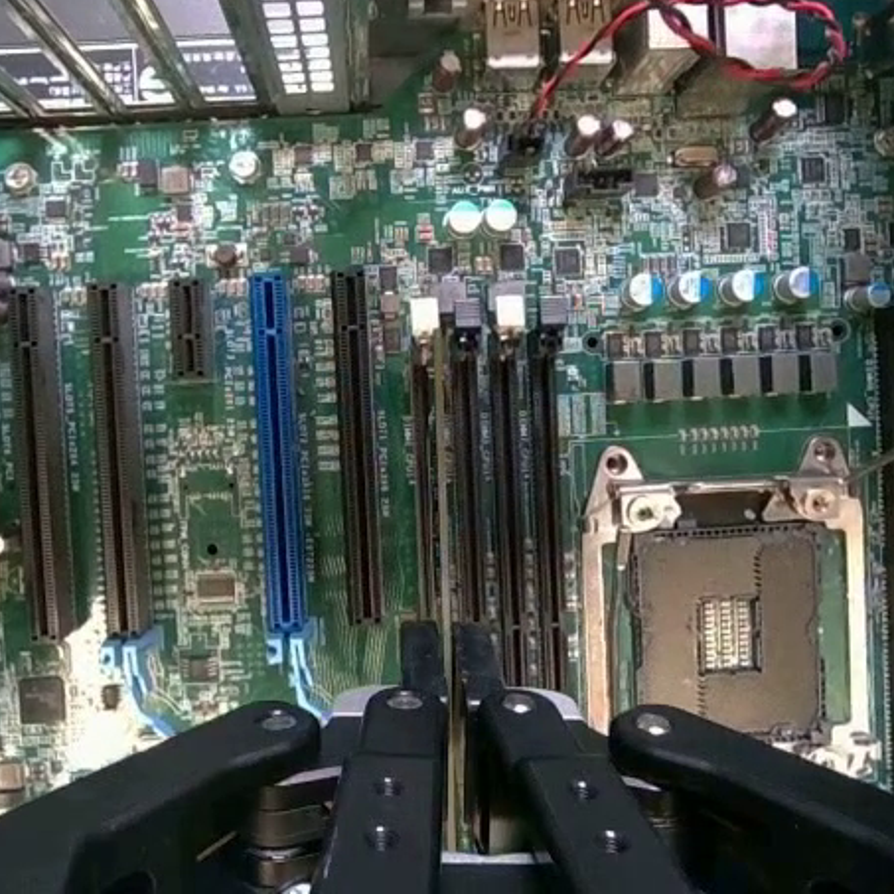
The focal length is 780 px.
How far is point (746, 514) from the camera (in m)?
0.208
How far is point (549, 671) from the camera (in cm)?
20.5
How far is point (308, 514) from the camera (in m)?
0.208
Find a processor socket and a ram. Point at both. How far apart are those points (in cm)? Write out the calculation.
Processor socket: at (729, 626), depth ≈ 20.8 cm
Ram: at (443, 523), depth ≈ 19.7 cm
Gap across the image ≈ 8.3 cm
Depth gap = 20.8 - 19.7 = 1.1 cm
Straight-line distance = sqrt(gap across the image^2 + depth gap^2) = sqrt(8.3^2 + 1.1^2) = 8.4 cm
